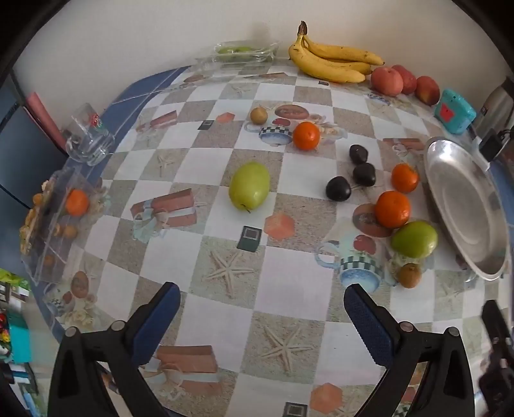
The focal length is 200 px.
Prompt: With y measured upward from the image's bottom edge, which of the green fruit seen at (249, 189) or the small tan fruit seen at (409, 274) comes first when sorting by y descending?
A: the small tan fruit
B: the green fruit
Response: B

Prompt: To drag the small tan fruit seen at (409, 274) toward the centre of the photo, which way should it be pulled, left or right?
A: left
B: right
Response: A

Prompt: To slide the small tan fruit seen at (409, 274) until it touches the green fruit seen at (249, 189), which way, left or right, must the small tan fruit seen at (409, 274) be pushed as seen in the image?
A: left
B: right
Response: A

